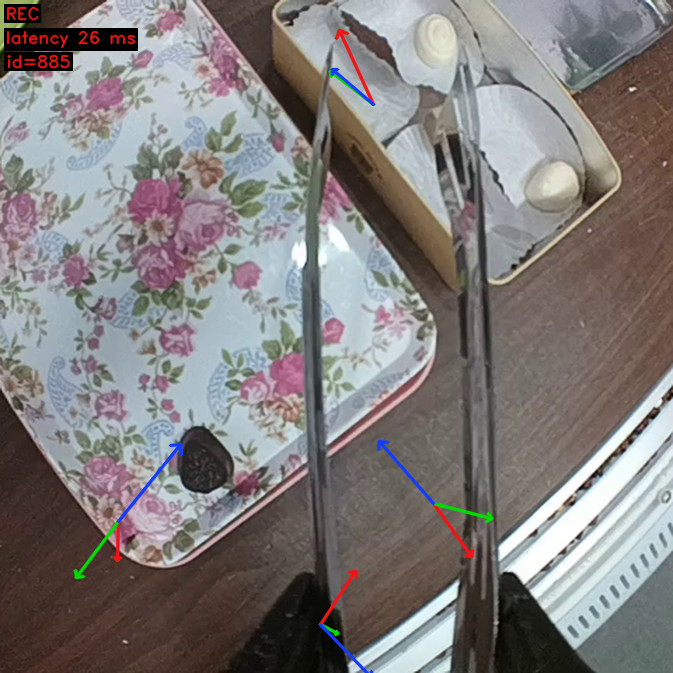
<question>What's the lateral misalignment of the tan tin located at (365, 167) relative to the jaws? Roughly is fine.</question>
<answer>It comes to 2cm left.</answer>
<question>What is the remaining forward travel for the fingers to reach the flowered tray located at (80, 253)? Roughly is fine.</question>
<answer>15cm ahead.</answer>
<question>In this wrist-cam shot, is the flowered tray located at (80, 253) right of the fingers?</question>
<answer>no</answer>
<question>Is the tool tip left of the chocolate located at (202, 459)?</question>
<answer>no</answer>
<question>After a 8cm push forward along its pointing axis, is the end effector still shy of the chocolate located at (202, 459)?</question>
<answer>yes</answer>
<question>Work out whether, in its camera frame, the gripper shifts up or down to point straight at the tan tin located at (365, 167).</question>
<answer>Up, as the camera sees it.</answer>
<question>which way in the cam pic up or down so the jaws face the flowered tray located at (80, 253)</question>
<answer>Up, as the camera sees it.</answer>
